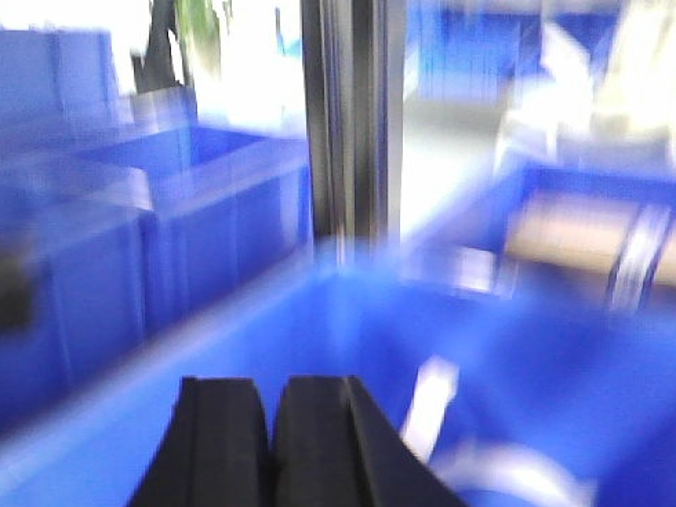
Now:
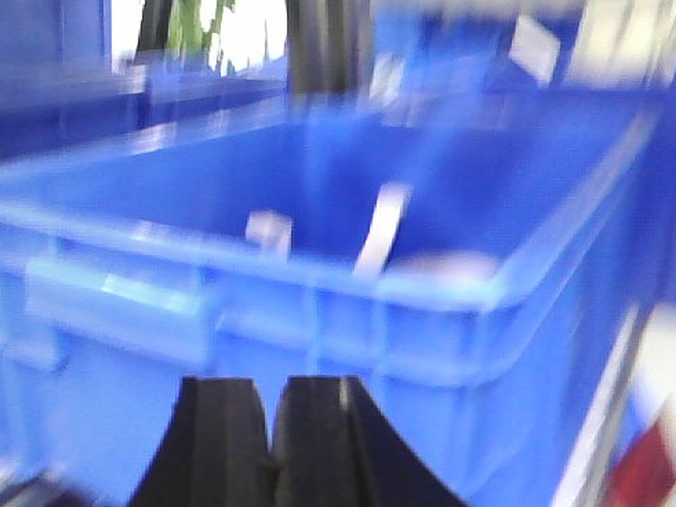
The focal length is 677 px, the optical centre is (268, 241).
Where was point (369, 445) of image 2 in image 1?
on the gripper
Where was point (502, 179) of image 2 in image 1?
[571, 375]
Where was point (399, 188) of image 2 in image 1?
[444, 367]
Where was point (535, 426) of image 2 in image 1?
out of view
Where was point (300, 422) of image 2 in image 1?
on the gripper
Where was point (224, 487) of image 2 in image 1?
on the gripper
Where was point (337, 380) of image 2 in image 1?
on the gripper
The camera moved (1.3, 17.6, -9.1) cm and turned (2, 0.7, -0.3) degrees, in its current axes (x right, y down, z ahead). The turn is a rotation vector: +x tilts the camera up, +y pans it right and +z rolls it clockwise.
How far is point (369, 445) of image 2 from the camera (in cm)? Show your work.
Same point in image 1: it moves with the camera, so can't triangulate
Depth by eye ≈ 8.9 cm
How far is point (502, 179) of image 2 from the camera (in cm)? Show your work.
Same point in image 1: (571, 375)
Lens distortion: small
Without the rotation = (571, 375) rotated by (-2, -0.7, 0.3) degrees = (563, 401)
Parallax in y = 401 - 179 = 222 px
Pixels from centre = 401 - 241 = 160 px
Depth = (focal length · move down - pixels from centre · move ahead) / parallax = (677 · 17.6 - 160 · (-9.1)) / 222 = (11915.2 - (-1456)) / 222 = 13371.2 / 222 = 60.2 cm
